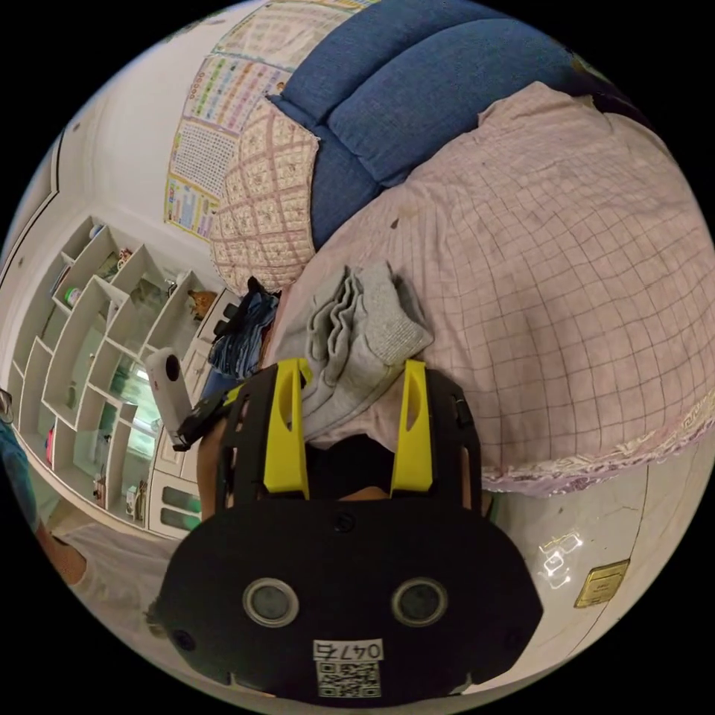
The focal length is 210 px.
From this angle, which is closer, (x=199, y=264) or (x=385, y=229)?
(x=385, y=229)

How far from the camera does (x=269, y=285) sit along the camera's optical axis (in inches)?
51.16

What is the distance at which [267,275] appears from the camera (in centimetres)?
123.5

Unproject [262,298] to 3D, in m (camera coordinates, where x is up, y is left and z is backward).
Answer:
(0.447, 0.636, -1.259)

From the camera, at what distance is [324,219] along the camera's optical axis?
86.6 centimetres

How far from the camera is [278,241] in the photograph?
1001mm

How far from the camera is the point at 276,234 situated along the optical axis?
38.08 inches

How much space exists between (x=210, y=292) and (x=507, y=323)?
2.866m

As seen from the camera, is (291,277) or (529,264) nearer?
(529,264)

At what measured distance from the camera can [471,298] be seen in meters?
0.245

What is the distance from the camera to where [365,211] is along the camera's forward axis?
0.770m

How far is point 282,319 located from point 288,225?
0.517 metres

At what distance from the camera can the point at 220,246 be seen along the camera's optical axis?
48.45 inches

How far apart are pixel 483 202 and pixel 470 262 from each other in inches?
6.14

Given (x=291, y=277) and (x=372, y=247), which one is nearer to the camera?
(x=372, y=247)

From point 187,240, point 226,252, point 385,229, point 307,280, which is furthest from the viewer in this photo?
point 187,240

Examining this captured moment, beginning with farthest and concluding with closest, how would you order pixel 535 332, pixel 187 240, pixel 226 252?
pixel 187 240 > pixel 226 252 > pixel 535 332

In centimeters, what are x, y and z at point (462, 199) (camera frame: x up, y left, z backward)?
(34.3, -21.6, -31.6)

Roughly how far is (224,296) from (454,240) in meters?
2.500

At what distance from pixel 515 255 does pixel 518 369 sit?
16.2cm

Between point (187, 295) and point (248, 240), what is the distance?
1836 mm

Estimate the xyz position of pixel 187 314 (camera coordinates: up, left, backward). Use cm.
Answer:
(69.8, 234.0, -224.0)

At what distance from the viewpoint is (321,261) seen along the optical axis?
3.039 feet
